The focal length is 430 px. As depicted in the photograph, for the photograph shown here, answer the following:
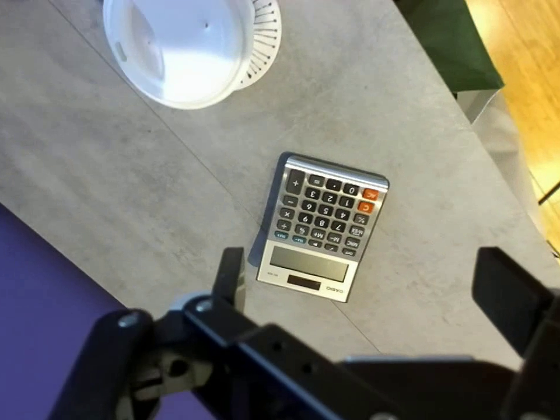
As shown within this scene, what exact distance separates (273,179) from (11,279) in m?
0.290

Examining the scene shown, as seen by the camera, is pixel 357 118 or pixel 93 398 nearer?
pixel 93 398

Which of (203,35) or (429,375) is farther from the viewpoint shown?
(203,35)

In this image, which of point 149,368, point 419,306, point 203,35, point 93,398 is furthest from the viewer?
point 419,306

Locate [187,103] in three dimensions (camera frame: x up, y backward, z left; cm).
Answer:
(9.4, -37.8, 8.2)

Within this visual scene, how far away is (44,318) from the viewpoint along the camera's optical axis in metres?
0.443

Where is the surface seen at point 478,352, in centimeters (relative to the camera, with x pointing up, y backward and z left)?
(-16.7, -49.9, -23.2)

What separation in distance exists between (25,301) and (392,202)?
0.385 m

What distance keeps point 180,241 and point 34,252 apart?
16.7cm

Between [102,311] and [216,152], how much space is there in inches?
9.68

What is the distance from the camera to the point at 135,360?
0.095 metres

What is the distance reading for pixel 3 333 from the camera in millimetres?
403

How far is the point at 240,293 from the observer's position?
5.21 inches

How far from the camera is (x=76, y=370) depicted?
0.294 feet

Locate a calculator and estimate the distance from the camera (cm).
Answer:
(324,228), 42.2 cm

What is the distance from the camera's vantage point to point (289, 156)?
0.405 metres

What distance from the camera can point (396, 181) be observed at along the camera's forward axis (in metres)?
0.406

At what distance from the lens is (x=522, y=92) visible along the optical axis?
109.2 cm
